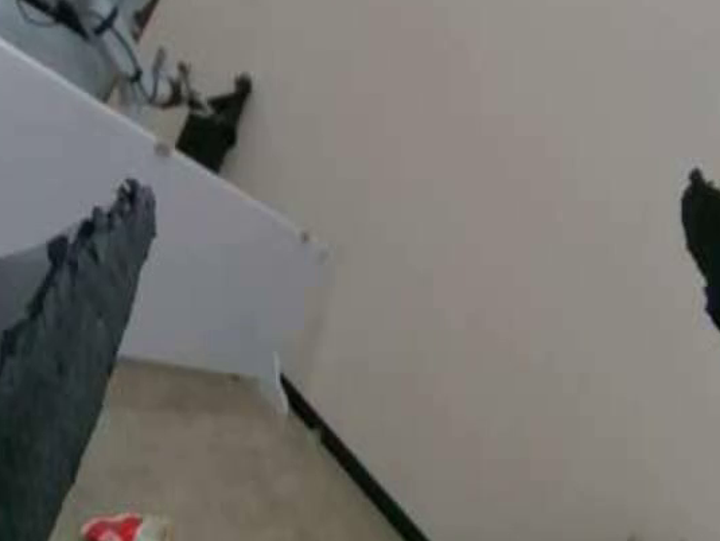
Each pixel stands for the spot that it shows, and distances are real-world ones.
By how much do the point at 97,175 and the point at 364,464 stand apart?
1.15m

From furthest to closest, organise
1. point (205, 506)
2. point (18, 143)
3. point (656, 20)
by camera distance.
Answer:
point (656, 20) > point (205, 506) > point (18, 143)

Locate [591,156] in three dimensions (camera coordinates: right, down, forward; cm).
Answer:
(70.5, -26.2, 197.3)

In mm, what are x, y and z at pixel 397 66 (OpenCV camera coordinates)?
(133, -537, 2264)

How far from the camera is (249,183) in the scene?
243.6cm

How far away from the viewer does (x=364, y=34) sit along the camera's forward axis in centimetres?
233.0

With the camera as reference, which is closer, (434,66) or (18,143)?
(18,143)

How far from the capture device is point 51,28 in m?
1.59

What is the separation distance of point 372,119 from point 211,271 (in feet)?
2.65

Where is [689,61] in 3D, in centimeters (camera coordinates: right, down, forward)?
(97.0, -46.3, 188.4)

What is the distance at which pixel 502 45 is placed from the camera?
6.948 ft

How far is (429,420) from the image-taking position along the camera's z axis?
206.3cm

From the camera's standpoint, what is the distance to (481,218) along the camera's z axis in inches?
82.10

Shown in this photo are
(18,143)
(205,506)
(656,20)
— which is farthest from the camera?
(656,20)

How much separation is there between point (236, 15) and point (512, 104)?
114.8cm

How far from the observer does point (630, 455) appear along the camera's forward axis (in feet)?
6.03

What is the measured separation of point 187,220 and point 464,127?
0.99 metres

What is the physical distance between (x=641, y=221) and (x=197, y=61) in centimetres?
172.0

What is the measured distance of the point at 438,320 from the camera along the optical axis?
2.09 metres

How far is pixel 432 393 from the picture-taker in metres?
2.07

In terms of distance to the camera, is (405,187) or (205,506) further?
(405,187)

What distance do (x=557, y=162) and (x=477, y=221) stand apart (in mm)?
284

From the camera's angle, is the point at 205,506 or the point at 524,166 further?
the point at 524,166
